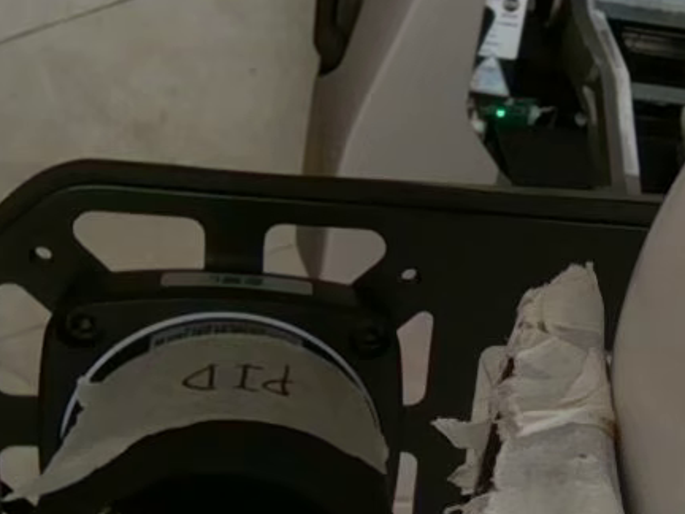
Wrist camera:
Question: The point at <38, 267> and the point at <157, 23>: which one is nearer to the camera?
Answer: The point at <38, 267>, I think.

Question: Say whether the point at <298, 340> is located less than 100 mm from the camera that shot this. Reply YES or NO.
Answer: NO.

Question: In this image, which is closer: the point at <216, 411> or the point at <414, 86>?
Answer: The point at <216, 411> is closer to the camera.

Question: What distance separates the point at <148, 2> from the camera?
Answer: Approximately 1083 mm.

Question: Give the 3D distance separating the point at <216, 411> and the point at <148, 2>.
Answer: 900 mm

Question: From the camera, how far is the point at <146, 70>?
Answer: The point at <146, 70> sits about 1118 mm away.

